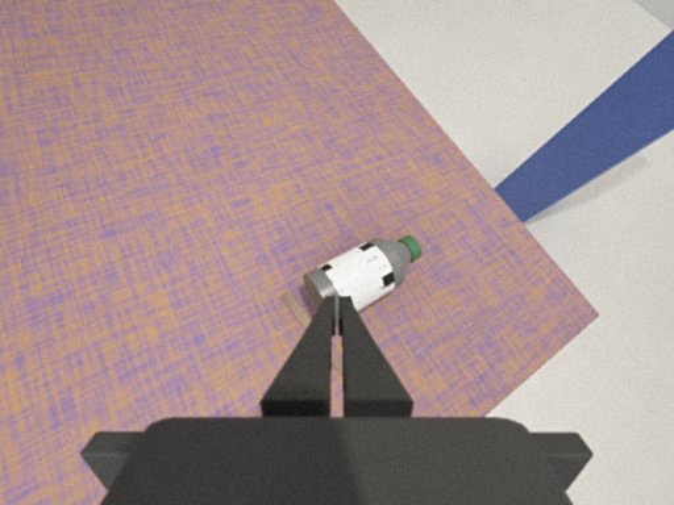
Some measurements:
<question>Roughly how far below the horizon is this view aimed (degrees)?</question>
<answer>65 deg.</answer>
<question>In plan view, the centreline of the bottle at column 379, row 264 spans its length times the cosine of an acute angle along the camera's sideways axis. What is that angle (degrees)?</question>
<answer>31 deg.</answer>
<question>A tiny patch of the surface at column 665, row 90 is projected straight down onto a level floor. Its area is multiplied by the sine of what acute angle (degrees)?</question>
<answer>0 deg.</answer>
